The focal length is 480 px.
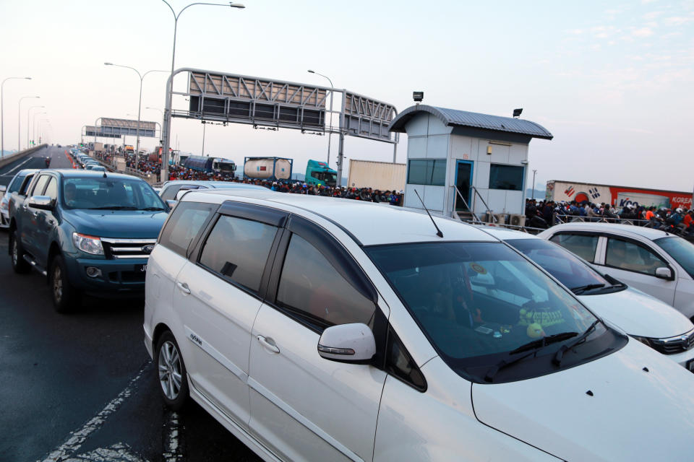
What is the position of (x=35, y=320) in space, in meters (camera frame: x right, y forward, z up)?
(-3.98, 6.07, -1.14)

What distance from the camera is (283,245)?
9.57 feet

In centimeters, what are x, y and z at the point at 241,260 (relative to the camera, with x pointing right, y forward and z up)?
(-71, 320, -20)

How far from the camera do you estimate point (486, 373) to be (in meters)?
2.04

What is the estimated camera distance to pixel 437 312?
235 centimetres

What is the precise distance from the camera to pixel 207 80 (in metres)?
31.9

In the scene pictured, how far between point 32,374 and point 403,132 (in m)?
16.4

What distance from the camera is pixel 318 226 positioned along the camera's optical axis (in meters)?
2.75

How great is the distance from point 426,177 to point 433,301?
15.3 m

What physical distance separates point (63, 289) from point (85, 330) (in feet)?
2.49

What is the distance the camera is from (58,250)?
6383mm

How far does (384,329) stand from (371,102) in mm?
37924

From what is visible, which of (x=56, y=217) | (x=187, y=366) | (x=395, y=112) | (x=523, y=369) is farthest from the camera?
(x=395, y=112)

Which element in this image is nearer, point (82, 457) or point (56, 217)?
point (82, 457)

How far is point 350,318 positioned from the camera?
2.39m

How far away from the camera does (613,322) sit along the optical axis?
4340mm

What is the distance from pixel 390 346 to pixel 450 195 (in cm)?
1473

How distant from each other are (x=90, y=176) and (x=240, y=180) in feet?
107

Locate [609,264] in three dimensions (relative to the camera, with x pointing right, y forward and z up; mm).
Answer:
(3749, 6793, -480)

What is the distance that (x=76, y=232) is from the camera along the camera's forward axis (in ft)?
20.1

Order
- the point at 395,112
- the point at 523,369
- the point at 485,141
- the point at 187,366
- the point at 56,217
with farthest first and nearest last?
the point at 395,112
the point at 485,141
the point at 56,217
the point at 187,366
the point at 523,369

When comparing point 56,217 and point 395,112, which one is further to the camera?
point 395,112

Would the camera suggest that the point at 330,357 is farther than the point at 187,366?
No
